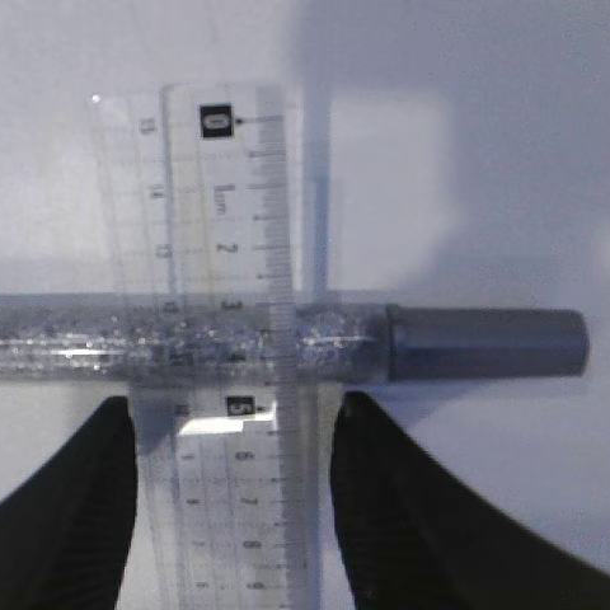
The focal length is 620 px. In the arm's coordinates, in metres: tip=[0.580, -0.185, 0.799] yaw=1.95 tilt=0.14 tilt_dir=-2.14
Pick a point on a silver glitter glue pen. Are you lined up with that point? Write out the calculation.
Silver glitter glue pen: at (121, 343)
Where the gripper would land: (232, 411)
Offset right in the image ~ -0.021 m
Offset up in the image ~ 0.014 m
Image right, in the arm's axes = (cos(yaw), sin(yaw)) = (cos(1.95), sin(1.95)) = (-0.370, 0.929)
Image up, in the arm's axes = (-sin(yaw), cos(yaw)) = (-0.929, -0.370)
Move = offset right * image right + offset up * image up = -0.021 * (-0.370, 0.929) + 0.014 * (-0.929, -0.370) = (-0.005, -0.025) m
Goal = tip + move = (0.580, -0.185) + (-0.005, -0.025) = (0.575, -0.210) m
Distance to move = sqrt((-0.005)**2 + (-0.025)**2) = 0.025 m
Lined up (within 0.02 m)? 0.025 >= 0.02, so no
